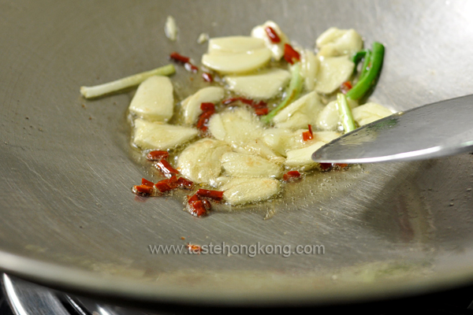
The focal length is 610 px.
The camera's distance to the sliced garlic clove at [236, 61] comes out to 25 centimeters.
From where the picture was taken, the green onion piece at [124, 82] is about 24 centimeters away.
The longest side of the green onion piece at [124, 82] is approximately 4 centimeters.
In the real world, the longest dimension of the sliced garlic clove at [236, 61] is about 3 centimeters.
